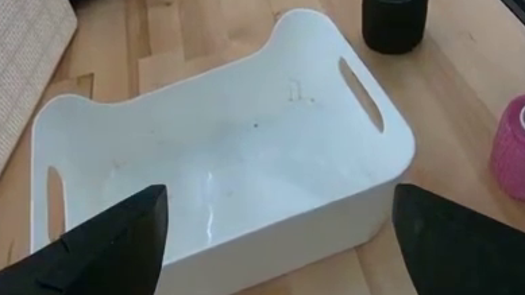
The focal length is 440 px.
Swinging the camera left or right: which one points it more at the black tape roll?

right

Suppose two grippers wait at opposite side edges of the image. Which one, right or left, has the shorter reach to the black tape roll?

right

